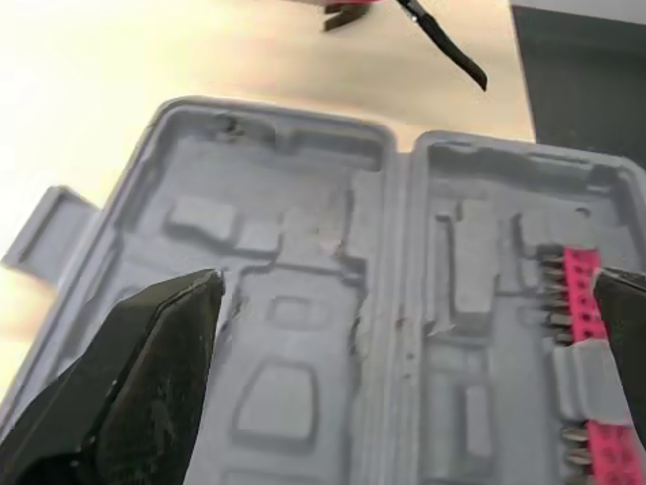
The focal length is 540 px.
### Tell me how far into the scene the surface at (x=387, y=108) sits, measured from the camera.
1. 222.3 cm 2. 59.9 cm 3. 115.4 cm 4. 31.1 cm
4.

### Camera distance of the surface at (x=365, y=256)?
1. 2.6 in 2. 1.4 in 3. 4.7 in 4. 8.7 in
4.

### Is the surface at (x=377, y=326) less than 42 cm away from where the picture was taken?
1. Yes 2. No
1.

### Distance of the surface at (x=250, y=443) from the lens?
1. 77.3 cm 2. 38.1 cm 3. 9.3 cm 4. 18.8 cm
4.

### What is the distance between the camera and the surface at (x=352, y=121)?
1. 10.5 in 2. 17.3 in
1.

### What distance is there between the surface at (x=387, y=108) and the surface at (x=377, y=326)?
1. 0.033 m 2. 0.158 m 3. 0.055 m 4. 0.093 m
2.

